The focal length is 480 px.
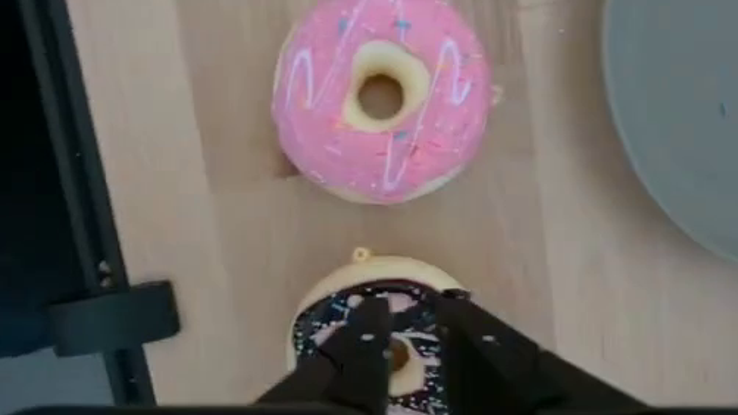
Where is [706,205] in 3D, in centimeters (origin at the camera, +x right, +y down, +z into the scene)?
(13.8, -0.1, 19.3)

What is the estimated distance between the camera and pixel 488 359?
7.0 cm

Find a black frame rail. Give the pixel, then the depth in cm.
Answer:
(72, 180), 20.3 cm

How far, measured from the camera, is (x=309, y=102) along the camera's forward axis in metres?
0.175

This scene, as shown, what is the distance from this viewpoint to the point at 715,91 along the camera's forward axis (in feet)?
0.643

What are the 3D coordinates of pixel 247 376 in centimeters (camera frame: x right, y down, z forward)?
(-5.5, 7.6, 21.1)

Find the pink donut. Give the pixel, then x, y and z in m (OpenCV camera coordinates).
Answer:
(382,93), at (0.005, -0.045, 0.191)

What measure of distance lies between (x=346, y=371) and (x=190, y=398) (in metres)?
0.178

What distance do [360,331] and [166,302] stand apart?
0.506 ft

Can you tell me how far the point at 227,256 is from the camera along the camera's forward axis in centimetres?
20.7

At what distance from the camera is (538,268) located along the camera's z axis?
20.7 cm

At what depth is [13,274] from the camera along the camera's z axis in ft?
0.700

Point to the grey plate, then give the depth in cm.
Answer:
(732, 122), 19.6 cm

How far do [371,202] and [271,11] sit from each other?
0.297ft

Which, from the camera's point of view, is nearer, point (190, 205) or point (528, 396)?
point (528, 396)

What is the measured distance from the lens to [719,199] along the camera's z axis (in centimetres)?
19.3

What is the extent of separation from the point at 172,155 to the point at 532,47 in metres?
0.158

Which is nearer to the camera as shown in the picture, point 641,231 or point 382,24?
point 382,24

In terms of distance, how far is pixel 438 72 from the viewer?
0.173m

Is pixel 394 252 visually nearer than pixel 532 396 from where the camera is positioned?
No
